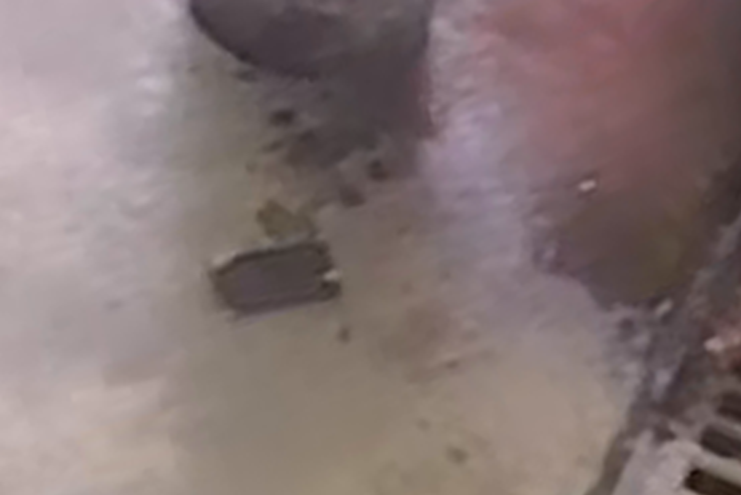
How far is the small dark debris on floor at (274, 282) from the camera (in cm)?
180.4
